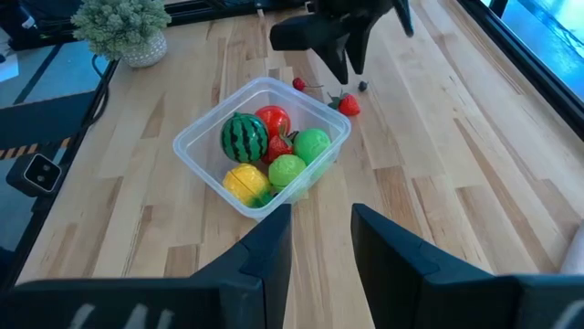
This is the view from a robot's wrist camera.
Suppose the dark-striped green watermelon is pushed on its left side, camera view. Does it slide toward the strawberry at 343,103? yes
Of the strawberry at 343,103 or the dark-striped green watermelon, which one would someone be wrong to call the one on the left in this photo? the strawberry
